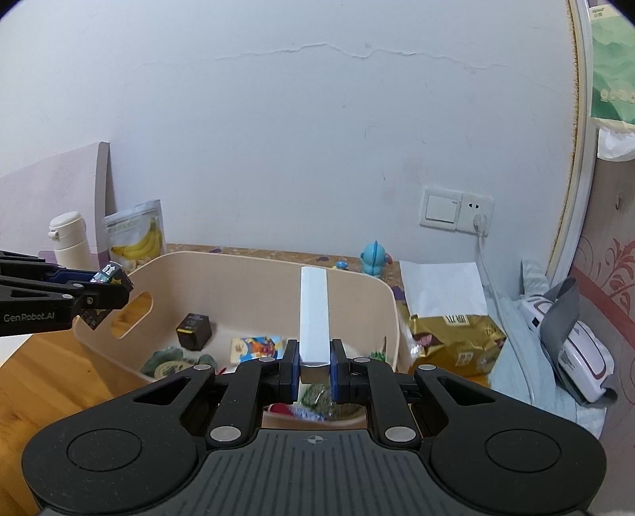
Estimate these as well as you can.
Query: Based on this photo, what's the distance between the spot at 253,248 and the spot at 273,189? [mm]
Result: 149 millimeters
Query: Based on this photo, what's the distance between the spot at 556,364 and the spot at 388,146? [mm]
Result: 509 millimeters
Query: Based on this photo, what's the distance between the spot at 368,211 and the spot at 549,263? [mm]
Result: 513 millimeters
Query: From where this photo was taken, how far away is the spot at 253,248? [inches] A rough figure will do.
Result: 27 inches
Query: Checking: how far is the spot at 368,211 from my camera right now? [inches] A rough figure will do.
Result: 24 inches
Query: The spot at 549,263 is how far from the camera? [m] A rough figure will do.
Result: 0.60 meters
